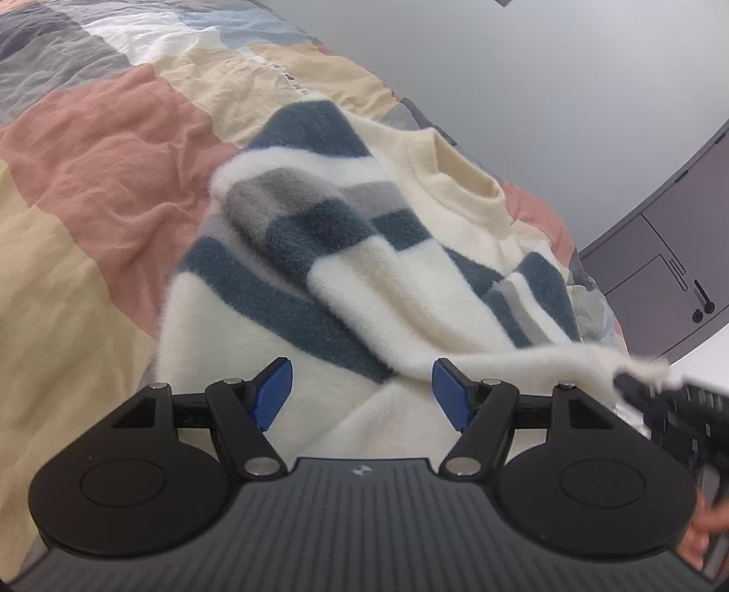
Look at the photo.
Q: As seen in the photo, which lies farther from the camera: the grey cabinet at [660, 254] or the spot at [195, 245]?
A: the grey cabinet at [660, 254]
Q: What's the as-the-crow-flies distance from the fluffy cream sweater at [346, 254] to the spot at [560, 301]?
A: approx. 31.8 cm
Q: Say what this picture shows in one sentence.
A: A wrist or gripper camera view of a partly folded striped sweater lying on a patchwork-patterned bed cover, with black gripper parts along the bottom edge.
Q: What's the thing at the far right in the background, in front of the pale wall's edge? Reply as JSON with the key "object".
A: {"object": "grey cabinet"}
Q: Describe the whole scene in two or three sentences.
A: A fuzzy cream sweater with dark blue-grey and grey stripes lies partly folded on a bed cover patterned in tan, dusty red, grey and white. The camera's own black gripper fills the bottom of the frame, and another dark gripper at the right edge, with a blurry hand near it, seems to be pulling at part of the sweater. Behind the bed are a plain pale wall and a grey cabinet.
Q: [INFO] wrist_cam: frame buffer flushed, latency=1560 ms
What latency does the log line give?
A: 1560 ms
